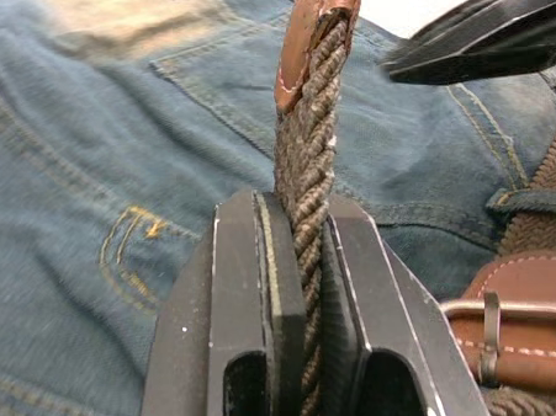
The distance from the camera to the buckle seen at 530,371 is 11 centimeters.
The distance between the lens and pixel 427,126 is 29 centimeters.
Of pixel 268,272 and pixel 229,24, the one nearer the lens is pixel 268,272.
